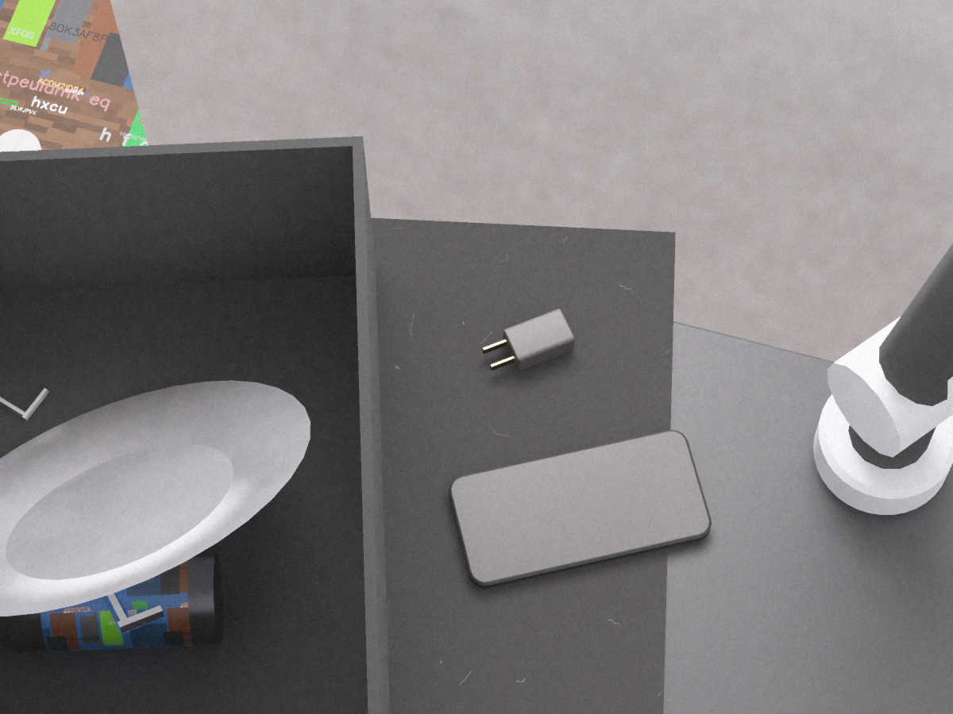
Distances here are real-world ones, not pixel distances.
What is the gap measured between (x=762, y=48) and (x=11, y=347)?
1.976 ft

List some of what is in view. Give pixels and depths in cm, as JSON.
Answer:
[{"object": "plate", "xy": [140, 488], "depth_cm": 142.7}, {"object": "phone", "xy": [579, 508], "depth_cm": 148.1}]

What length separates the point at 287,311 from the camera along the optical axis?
1.546m

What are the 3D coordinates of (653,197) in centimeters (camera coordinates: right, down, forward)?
(14.8, -13.4, 201.7)

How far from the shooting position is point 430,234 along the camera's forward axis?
5.157 ft

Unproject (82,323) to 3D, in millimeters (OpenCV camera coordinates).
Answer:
(-253, -22, 1543)

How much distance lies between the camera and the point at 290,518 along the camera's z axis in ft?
4.874

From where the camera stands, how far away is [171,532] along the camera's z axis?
53.72 inches

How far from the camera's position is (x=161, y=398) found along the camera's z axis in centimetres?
150.4

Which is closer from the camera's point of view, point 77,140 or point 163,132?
point 163,132

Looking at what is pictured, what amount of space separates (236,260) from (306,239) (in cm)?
5.3

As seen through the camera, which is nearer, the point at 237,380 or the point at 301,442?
the point at 301,442

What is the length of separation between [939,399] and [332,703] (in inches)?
15.74

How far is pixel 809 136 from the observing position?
6.108 feet

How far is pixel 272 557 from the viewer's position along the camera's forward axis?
1.475 m

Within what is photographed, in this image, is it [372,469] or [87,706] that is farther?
[87,706]

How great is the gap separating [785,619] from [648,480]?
120mm

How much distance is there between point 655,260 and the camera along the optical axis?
5.126ft
